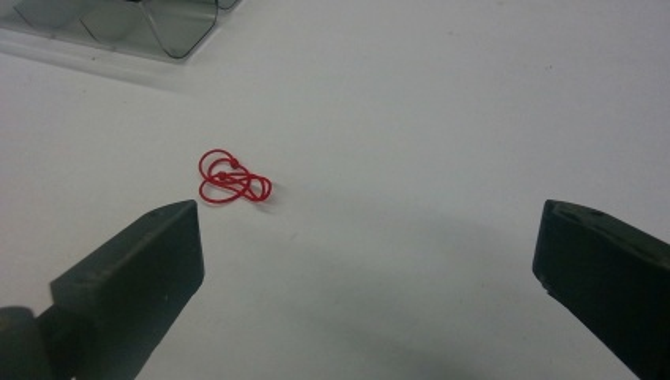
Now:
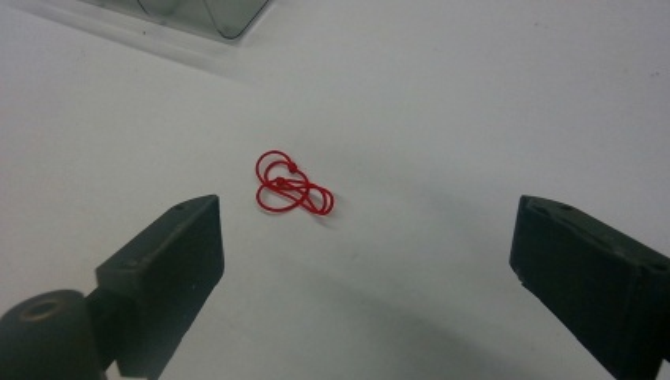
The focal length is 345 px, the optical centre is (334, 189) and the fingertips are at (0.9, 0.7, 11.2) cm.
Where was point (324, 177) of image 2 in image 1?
[263, 168]
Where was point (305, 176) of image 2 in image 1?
[246, 169]
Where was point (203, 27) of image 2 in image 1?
[150, 50]
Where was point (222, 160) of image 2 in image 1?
[166, 162]
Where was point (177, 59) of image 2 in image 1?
[126, 79]
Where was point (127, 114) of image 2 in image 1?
[73, 129]
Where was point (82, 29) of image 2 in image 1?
[31, 58]
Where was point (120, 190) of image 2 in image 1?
[64, 198]
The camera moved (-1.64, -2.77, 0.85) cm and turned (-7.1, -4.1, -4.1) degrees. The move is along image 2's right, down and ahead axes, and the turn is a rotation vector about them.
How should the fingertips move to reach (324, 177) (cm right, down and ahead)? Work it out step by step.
Match in image 1: (263, 168)
Lens distortion: small
Without the rotation = (263, 168) rotated by (7.1, 4.1, 4.1) degrees = (291, 121)
Shift in y = 121 - 177 = -56 px
Pixels from centre = 121 - 189 = -68 px
Depth = (focal length * move down - pixels from centre * move ahead) / shift = (345 * (-2.77) - (-68) * 0.85) / (-56) = (-955.65 - (-57.8)) / (-56) = -897.85 / (-56) = 16.0 cm
Right of the camera = (x - centre x) * depth / focal length = (324 - 334) * 16.0 / 345 = -0.5 cm
Down from the camera = (y - centre y) * depth / focal length = (177 - 189) * 16.0 / 345 = -0.6 cm
Offset = (right, down, depth) - fingertips = (-0.5, -0.6, 16.0) - (0.9, 0.7, 11.2) = (-1.4, -1.3, 4.8) cm
If I closed now, would that point be between the fingertips? no
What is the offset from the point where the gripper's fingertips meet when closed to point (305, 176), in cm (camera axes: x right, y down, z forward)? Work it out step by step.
Match in image 1: (246, 169)
Lens distortion: small
Without the rotation = (246, 169) rotated by (7.1, 4.1, 4.1) degrees = (274, 121)
Shift in y = 121 - 176 = -55 px
Pixels from centre = 121 - 189 = -68 px
Depth = (focal length * move down - pixels from centre * move ahead) / shift = (345 * (-2.77) - (-68) * 0.85) / (-55) = (-955.65 - (-57.8)) / (-55) = -897.85 / (-55) = 16.3 cm
Right of the camera = (x - centre x) * depth / focal length = (305 - 334) * 16.3 / 345 = -1.4 cm
Down from the camera = (y - centre y) * depth / focal length = (176 - 189) * 16.3 / 345 = -0.6 cm
Offset = (right, down, depth) - fingertips = (-1.4, -0.6, 16.3) - (0.9, 0.7, 11.2) = (-2.3, -1.3, 5.1) cm
If I closed now, would that point be between the fingertips? no
